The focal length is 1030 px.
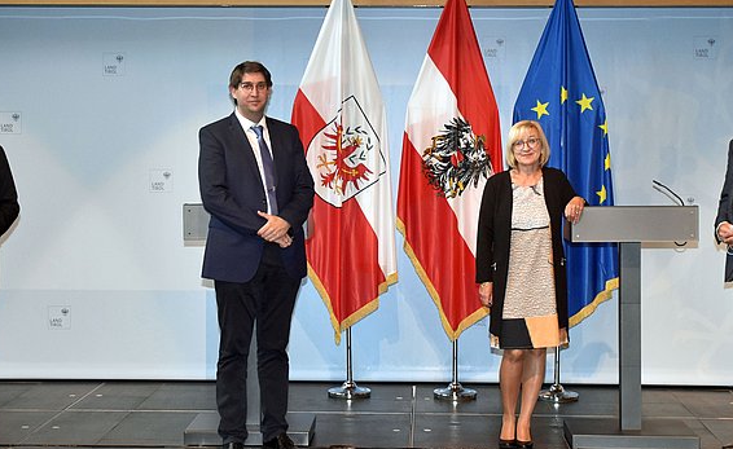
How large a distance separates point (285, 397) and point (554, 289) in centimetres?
131

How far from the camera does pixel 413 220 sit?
593cm

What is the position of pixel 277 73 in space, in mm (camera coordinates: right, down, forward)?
(-547, -934, 6363)

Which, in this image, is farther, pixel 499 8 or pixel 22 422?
pixel 499 8

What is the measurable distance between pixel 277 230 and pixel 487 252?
98cm

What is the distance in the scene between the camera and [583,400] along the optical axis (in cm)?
590

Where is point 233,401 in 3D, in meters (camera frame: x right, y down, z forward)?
(-0.58, 0.78, 4.50)

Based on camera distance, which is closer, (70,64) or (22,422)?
(22,422)

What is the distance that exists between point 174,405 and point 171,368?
0.77 m

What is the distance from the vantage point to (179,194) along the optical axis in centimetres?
641

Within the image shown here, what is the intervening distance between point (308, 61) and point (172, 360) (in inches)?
80.6

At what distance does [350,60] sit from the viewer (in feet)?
19.2

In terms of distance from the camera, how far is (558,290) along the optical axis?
15.3ft

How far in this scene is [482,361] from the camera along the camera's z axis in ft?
21.0

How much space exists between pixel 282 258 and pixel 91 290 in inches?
93.4

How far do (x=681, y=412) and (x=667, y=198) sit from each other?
133 centimetres

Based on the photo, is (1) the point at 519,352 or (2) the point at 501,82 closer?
(1) the point at 519,352

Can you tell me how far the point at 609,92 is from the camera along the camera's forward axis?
247 inches

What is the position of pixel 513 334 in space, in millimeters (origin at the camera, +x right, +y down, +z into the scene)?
(663, 496, 4651)

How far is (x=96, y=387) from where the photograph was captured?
244 inches

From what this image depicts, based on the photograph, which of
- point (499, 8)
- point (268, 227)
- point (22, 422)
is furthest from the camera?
point (499, 8)

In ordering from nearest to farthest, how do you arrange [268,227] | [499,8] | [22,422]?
[268,227]
[22,422]
[499,8]

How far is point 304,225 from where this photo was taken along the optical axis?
4.80 m
